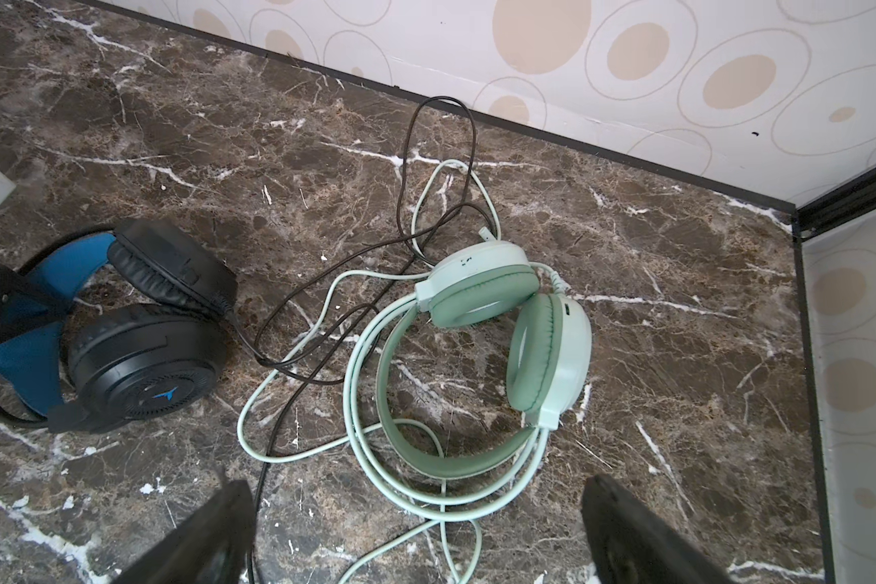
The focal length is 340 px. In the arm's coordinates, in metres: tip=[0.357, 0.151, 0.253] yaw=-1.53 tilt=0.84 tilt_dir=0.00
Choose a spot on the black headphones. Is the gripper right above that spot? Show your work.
Black headphones: pixel (146, 359)
Going straight down, the gripper lands at: (406, 459)
Gap right in the picture ≈ -0.187 m
Gap up in the picture ≈ 0.066 m
Picture right, in the arm's axes = (cos(yaw), sin(yaw)) = (cos(-1.53), sin(-1.53)) = (0.041, -0.999)
Picture up, in the arm's axes = (-sin(yaw), cos(yaw)) = (0.999, 0.041)
Move = gap right * picture right + gap up * picture up = -0.187 * (0.041, -0.999) + 0.066 * (0.999, 0.041) = (0.058, 0.190) m
New position = tip + move = (0.357, 0.151) + (0.058, 0.190) = (0.415, 0.341) m
Length of the move = sqrt(0.058^2 + 0.190^2) = 0.199 m
Lined up (within 0.02 m)? 0.199 >= 0.02, so no
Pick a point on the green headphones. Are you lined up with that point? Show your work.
Green headphones: pixel (483, 281)
Going straight down, the gripper lands at: (406, 459)
Gap right in the picture ≈ 0.061 m
Gap up in the picture ≈ 0.125 m
Picture right, in the arm's axes = (cos(yaw), sin(yaw)) = (cos(-1.53), sin(-1.53)) = (0.041, -0.999)
Picture up, in the arm's axes = (-sin(yaw), cos(yaw)) = (0.999, 0.041)
Move = gap right * picture right + gap up * picture up = 0.061 * (0.041, -0.999) + 0.125 * (0.999, 0.041) = (0.127, -0.056) m
New position = tip + move = (0.357, 0.151) + (0.127, -0.056) = (0.484, 0.095) m
Length of the move = sqrt(0.127^2 + (-0.056)^2) = 0.139 m
Lined up (within 0.02 m)? 0.139 >= 0.02, so no
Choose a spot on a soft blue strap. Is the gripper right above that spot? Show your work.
Soft blue strap: pixel (24, 357)
Going straight down, the gripper lands at: (406, 459)
Gap right in the picture ≈ -0.316 m
Gap up in the picture ≈ 0.077 m
Picture right, in the arm's axes = (cos(yaw), sin(yaw)) = (cos(-1.53), sin(-1.53)) = (0.041, -0.999)
Picture up, in the arm's axes = (-sin(yaw), cos(yaw)) = (0.999, 0.041)
Move = gap right * picture right + gap up * picture up = -0.316 * (0.041, -0.999) + 0.077 * (0.999, 0.041) = (0.064, 0.319) m
New position = tip + move = (0.357, 0.151) + (0.064, 0.319) = (0.421, 0.470) m
Length of the move = sqrt(0.064^2 + 0.319^2) = 0.325 m
Lined up (within 0.02 m)? 0.325 >= 0.02, so no
